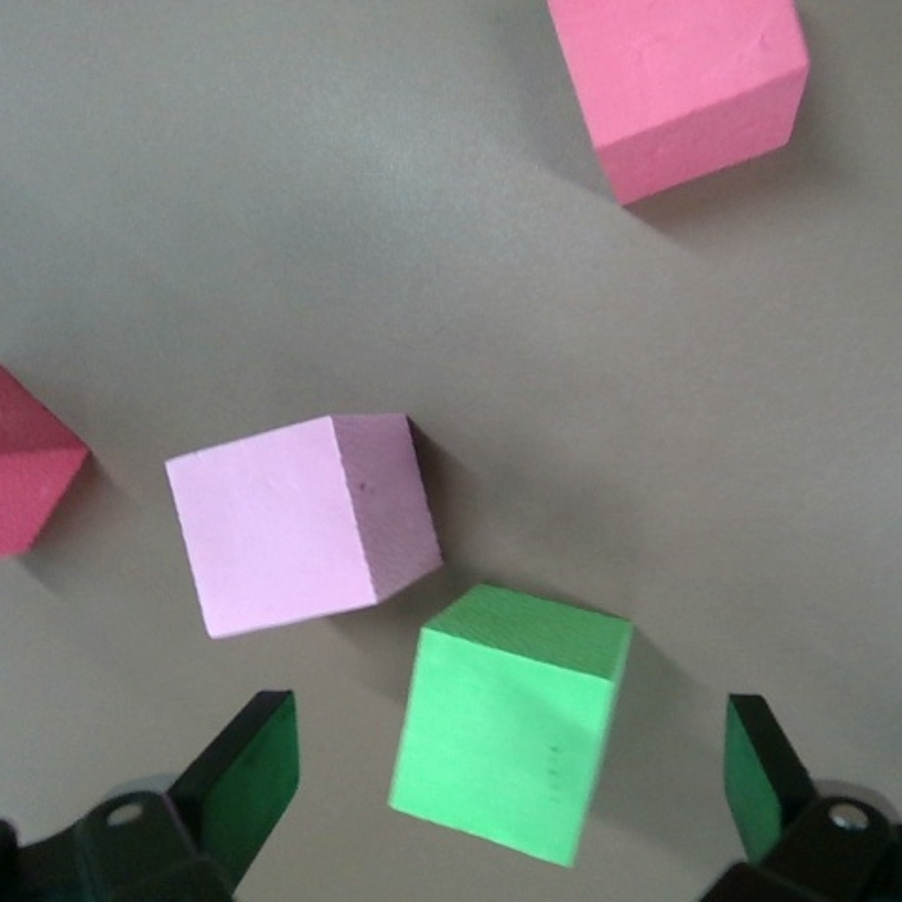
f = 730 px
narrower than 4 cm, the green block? No.
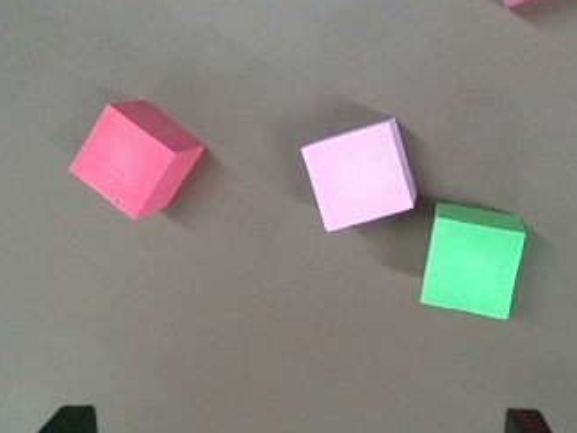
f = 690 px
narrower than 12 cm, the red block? Yes.
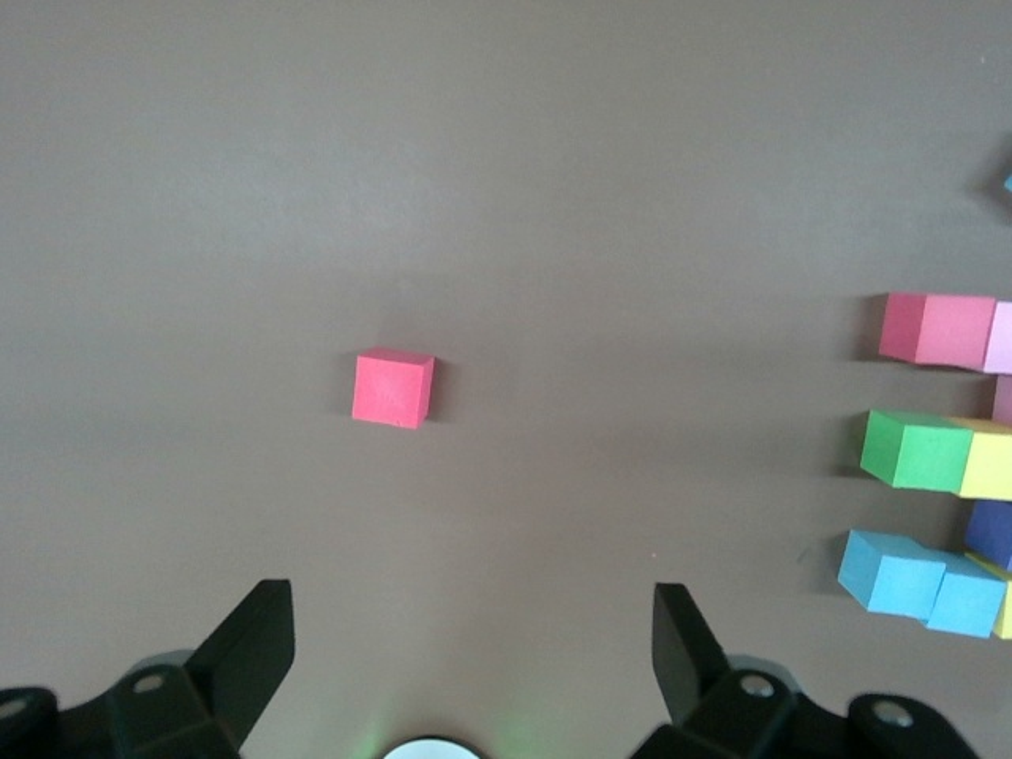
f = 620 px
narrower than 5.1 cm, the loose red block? No.
